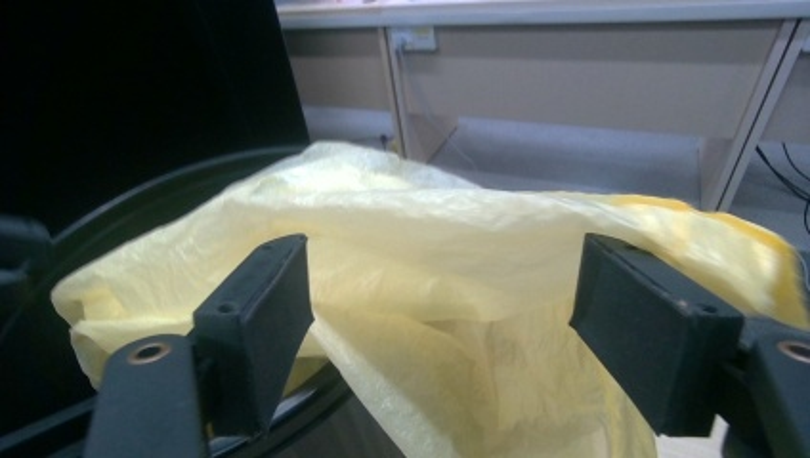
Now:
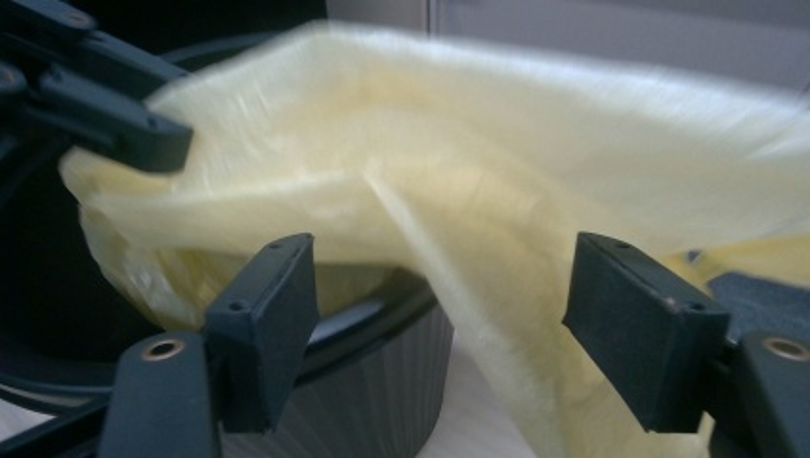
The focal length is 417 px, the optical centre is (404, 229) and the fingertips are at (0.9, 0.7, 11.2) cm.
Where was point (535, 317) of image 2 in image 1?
[434, 383]
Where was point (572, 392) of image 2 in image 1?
[490, 439]
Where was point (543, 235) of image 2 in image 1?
[447, 309]
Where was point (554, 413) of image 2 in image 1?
out of view
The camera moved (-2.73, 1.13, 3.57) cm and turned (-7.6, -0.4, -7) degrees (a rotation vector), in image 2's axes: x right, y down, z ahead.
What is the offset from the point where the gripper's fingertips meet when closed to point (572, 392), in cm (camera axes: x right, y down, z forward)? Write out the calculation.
Match in image 1: (490, 439)
Lens distortion: small
Without the rotation = (490, 439) rotated by (7.6, 0.4, 7) degrees = (467, 382)
Disparity in x = 467 - 572 = -105 px
Pixels from centre = 467 - 404 = 63 px
Depth = (focal length × move right - pixels from centre × move ahead) / disparity = (417 × (-2.73) - 63 × 3.57) / (-105) = (-1138.41 - 224.91) / (-105) = -1363.32 / (-105) = 13.0 cm
Right of the camera = (x - centre x) × depth / focal length = (572 - 404) × 13.0 / 417 = 5.2 cm
Down from the camera = (y - centre y) × depth / focal length = (392 - 229) × 13.0 / 417 = 5.1 cm
Offset = (right, down, depth) - fingertips = (5.2, 5.1, 13.0) - (0.9, 0.7, 11.2) = (4.3, 4.4, 1.8) cm
Between the fingers? no
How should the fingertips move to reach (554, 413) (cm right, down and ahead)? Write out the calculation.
Match in image 1: out of view, so can't triangulate
Depth ≈ 12.1 cm
Right of the camera = (x - centre x) × depth / focal length = (554 - 404) × 12.1 / 417 = 4.4 cm
Down from the camera = (y - centre y) × depth / focal length = (413 - 229) × 12.1 / 417 = 5.3 cm
Offset = (right, down, depth) - fingertips = (4.4, 5.3, 12.1) - (0.9, 0.7, 11.2) = (3.5, 4.6, 0.9) cm
Between the fingers? no
